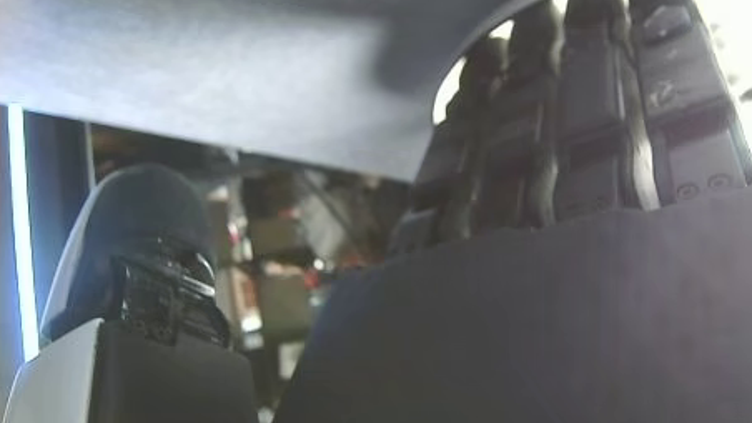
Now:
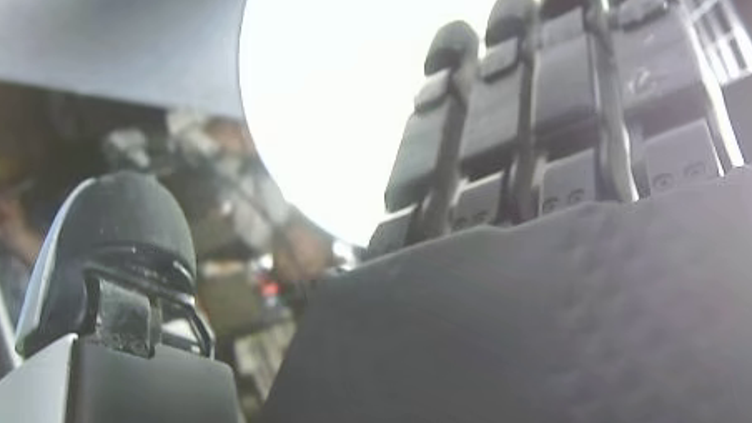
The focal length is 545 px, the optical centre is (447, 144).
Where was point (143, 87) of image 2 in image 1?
[302, 149]
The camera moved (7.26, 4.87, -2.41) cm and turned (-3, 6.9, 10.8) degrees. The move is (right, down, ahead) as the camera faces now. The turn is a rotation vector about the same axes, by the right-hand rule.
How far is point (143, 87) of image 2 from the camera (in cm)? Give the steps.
In image 1: (302, 149)
Lens distortion: small
Without the rotation = (302, 149) rotated by (3, -6.9, -10.8) degrees = (230, 155)
Parallax in x = 230 - 143 = 87 px
Pixels from centre = 230 - 447 = -217 px
Depth = (focal length · move right - pixels from centre · move ahead) / parallax = (545 · 7.26 - (-217) · (-2.41)) / 87 = (3956.7 - 522.97) / 87 = 3433.73 / 87 = 39.5 cm
